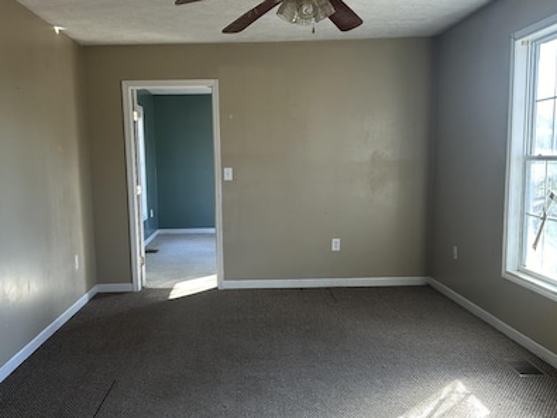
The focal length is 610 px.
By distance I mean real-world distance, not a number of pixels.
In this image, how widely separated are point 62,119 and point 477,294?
11.8ft

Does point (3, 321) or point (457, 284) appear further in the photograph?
point (457, 284)

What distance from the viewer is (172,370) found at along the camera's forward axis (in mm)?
3625

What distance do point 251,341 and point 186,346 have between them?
0.46 m

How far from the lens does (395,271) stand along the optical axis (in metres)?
6.03

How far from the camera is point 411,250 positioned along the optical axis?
237 inches

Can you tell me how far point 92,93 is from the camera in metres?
5.71

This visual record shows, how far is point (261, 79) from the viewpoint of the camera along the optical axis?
579 centimetres

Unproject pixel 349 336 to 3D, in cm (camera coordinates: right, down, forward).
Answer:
(50, 91, 433)

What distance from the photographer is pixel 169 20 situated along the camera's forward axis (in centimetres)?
470

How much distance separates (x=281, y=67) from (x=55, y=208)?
8.11 ft

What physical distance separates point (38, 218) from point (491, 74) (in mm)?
3403

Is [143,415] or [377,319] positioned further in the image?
[377,319]

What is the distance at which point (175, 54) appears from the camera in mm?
5716

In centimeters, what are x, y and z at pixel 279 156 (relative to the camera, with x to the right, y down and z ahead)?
(1, -50, 587)

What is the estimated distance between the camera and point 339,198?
5944mm

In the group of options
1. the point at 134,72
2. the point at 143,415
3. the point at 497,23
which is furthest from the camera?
the point at 134,72

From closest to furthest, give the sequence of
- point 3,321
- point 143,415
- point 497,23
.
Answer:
point 143,415 < point 3,321 < point 497,23

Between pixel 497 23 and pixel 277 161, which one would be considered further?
pixel 277 161

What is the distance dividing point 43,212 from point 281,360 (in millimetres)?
2015

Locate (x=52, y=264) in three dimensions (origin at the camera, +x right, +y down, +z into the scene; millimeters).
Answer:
(-1706, 420, 4493)

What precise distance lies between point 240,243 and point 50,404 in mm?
3021

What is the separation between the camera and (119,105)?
18.8 ft
